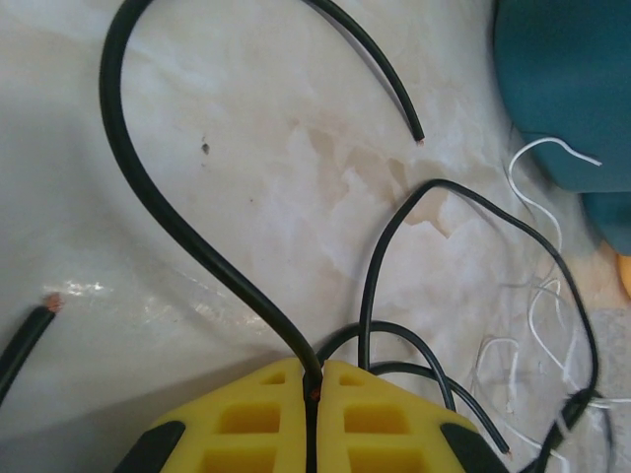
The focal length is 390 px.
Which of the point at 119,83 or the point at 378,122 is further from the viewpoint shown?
the point at 378,122

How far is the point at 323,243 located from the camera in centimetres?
10.7

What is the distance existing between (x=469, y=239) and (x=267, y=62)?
4.59 inches

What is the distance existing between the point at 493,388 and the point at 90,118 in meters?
0.193

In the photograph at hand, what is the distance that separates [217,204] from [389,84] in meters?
0.080

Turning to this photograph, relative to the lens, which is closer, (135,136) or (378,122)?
(135,136)

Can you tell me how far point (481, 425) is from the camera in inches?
6.69

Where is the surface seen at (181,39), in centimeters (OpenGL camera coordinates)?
(-2.7, 4.2, -8.0)

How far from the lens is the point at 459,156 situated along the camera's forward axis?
0.164 meters

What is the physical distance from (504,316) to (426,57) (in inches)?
5.06

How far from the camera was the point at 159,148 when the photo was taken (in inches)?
3.01

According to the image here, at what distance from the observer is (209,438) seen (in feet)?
0.195

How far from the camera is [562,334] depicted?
10.22 inches

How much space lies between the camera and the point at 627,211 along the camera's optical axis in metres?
0.277

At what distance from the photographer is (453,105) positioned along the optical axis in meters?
0.161

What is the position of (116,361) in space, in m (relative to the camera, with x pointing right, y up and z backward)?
(-0.035, -0.022, -0.070)

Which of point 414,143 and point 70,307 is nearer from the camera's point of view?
point 70,307
